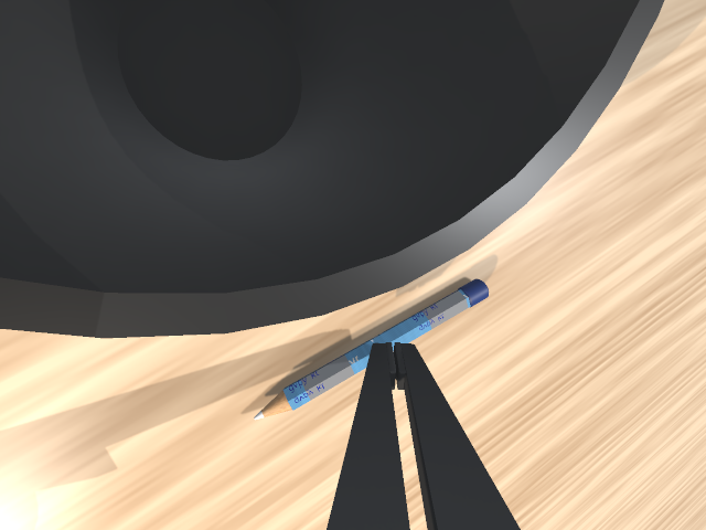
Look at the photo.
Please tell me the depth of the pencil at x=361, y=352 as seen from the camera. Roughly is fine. The pencil at x=361, y=352 sits about 14 centimeters away.
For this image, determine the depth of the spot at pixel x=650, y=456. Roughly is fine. It's 28 centimeters away.
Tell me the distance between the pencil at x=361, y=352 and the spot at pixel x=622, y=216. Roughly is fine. ~17 centimeters
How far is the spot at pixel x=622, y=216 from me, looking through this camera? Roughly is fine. Around 19 centimeters.
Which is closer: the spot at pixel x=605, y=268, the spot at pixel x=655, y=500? The spot at pixel x=605, y=268 is nearer.
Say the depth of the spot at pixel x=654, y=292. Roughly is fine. Close to 22 centimeters.
